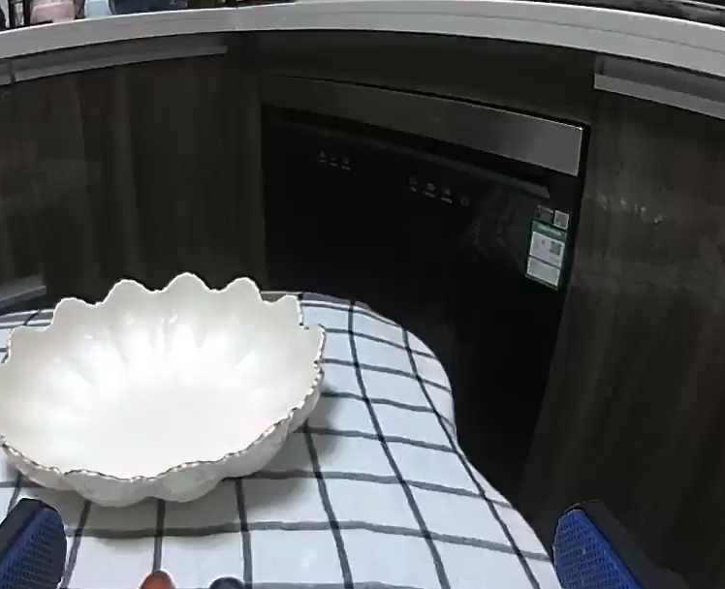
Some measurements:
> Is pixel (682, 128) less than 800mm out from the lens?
Yep.
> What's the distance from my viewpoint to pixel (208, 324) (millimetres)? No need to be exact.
That's 562mm.
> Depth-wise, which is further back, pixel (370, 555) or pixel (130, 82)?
That would be pixel (130, 82).
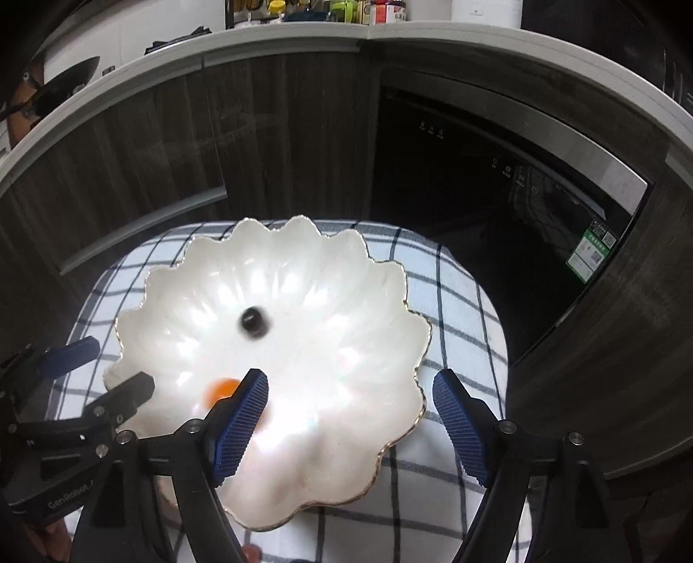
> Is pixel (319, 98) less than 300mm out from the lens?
Nope.
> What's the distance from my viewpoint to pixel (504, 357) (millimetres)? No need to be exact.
That's 254mm.
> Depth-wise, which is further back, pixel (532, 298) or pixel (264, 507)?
That would be pixel (532, 298).
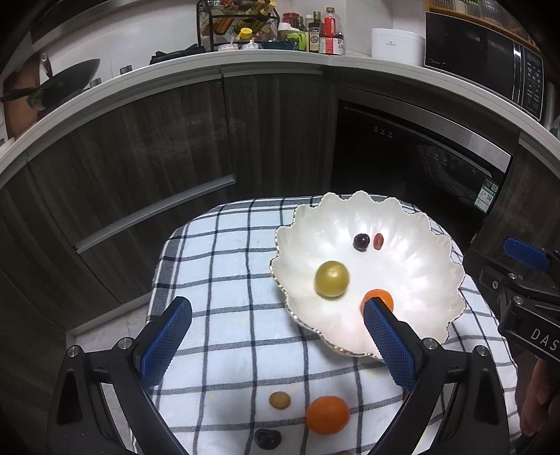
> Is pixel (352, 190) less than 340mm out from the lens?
Nope.
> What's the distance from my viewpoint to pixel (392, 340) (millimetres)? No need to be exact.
That's 73mm.
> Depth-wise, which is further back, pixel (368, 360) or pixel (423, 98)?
That would be pixel (423, 98).
